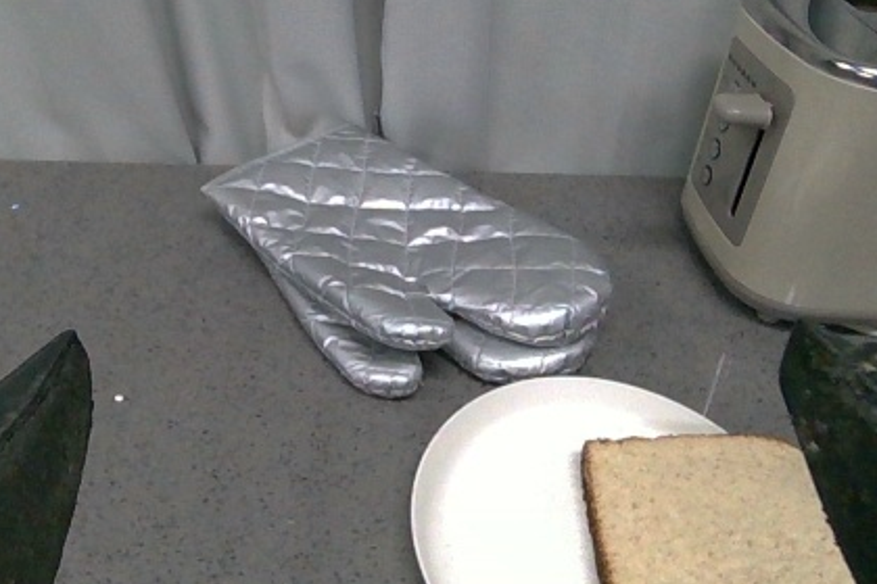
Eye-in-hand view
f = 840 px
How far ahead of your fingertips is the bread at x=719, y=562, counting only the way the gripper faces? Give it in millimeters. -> 159 mm
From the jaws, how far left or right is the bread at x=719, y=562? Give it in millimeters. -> Right by 157 mm
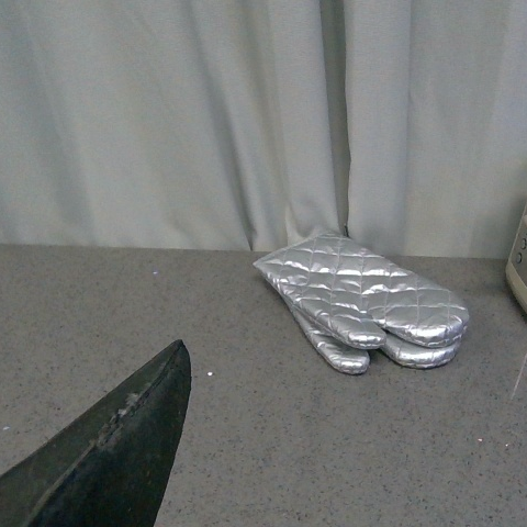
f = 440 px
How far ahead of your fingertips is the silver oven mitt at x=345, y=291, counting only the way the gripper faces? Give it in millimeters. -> 384 mm
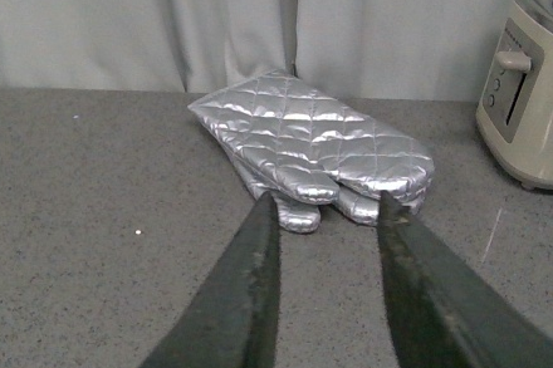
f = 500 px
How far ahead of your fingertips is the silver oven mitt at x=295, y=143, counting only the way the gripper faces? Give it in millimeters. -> 373 mm
